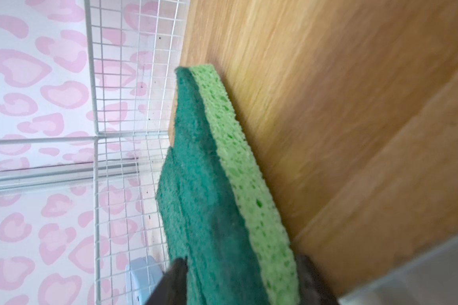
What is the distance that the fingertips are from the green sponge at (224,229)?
1.7cm
